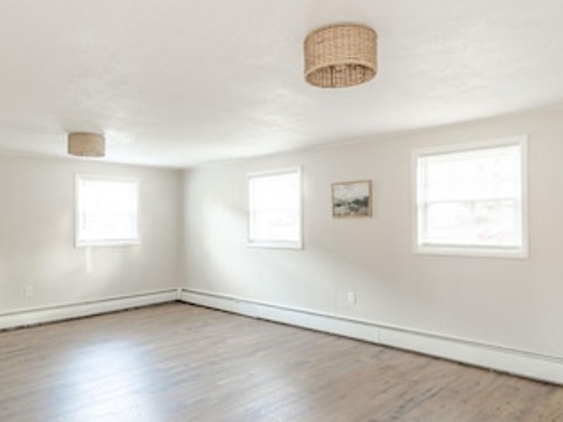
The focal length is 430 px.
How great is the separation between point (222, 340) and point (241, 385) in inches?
55.9

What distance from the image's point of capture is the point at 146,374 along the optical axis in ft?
12.8

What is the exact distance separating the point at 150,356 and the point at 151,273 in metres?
2.77

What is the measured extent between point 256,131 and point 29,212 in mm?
3464

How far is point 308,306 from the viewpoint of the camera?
5659mm

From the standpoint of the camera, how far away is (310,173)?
224 inches

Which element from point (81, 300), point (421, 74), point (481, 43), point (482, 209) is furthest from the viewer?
point (81, 300)

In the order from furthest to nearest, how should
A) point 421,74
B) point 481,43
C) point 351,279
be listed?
point 351,279 → point 421,74 → point 481,43

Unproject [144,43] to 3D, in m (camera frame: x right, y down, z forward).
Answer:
(-0.75, -0.91, 2.31)

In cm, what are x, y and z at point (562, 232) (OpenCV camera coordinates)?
(237, 18, 385)

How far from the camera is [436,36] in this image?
7.73 ft

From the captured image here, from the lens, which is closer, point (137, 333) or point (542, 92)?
point (542, 92)

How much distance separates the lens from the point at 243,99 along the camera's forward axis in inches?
134

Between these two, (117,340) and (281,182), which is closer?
(117,340)

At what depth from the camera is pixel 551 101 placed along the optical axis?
3.69m

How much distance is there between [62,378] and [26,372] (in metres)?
0.42

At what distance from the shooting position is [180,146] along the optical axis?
5.30m

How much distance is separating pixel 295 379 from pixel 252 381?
0.38 metres

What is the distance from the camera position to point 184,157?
6150 mm

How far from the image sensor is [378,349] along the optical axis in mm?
4795

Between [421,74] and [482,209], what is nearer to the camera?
[421,74]

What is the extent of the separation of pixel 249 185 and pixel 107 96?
3.38 metres

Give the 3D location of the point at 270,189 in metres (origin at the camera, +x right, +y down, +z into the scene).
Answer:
(-0.19, -0.31, 6.25)
